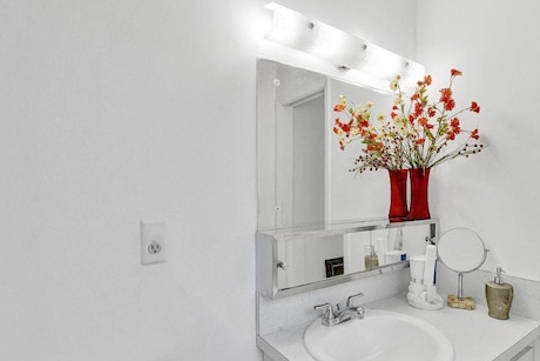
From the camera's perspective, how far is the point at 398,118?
1443 mm

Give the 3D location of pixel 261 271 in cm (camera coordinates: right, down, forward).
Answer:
(-2, 31, 119)

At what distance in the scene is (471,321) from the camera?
1.24 meters

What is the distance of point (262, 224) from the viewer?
1.22 meters

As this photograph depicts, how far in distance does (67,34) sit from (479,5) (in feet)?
5.21

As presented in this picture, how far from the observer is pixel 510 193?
133 centimetres

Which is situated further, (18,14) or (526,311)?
(526,311)

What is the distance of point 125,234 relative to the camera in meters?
1.01

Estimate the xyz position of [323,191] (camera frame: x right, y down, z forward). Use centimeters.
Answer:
(22, 4, 138)

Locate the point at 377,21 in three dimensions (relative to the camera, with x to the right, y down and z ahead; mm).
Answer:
(505, -738, 1552)

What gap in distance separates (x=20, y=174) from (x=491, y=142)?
164 cm

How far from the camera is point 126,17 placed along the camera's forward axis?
1.01 metres

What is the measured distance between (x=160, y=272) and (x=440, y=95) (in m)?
1.44

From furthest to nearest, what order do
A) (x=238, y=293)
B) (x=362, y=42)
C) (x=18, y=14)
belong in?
(x=362, y=42), (x=238, y=293), (x=18, y=14)

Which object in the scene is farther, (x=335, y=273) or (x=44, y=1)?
(x=335, y=273)

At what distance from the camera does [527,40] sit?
1.28m

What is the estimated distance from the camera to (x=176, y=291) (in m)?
1.08

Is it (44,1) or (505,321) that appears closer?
(44,1)

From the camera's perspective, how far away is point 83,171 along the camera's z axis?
959mm

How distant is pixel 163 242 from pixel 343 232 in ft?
2.10

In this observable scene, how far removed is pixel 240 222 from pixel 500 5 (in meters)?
1.41

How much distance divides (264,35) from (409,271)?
1242 millimetres

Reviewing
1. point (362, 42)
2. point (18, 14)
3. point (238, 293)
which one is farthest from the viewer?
point (362, 42)
